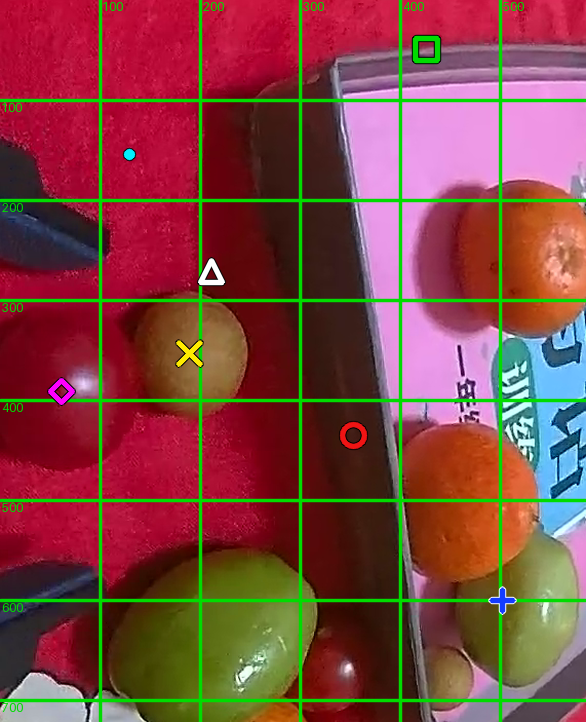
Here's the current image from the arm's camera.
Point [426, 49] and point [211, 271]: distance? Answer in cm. Approx. 6.9 cm
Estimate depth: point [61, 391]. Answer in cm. Approx. 11.4 cm
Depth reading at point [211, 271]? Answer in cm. Approx. 14.3 cm
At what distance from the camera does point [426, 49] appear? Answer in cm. Approx. 12.1 cm
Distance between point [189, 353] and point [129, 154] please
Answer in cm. Approx. 4.5 cm
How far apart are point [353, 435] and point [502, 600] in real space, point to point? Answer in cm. Approx. 7.7 cm
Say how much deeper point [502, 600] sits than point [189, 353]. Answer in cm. Approx. 4.2 cm
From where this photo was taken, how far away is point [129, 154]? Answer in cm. Approx. 12.8 cm
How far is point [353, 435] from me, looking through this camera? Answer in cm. Approx. 14.4 cm
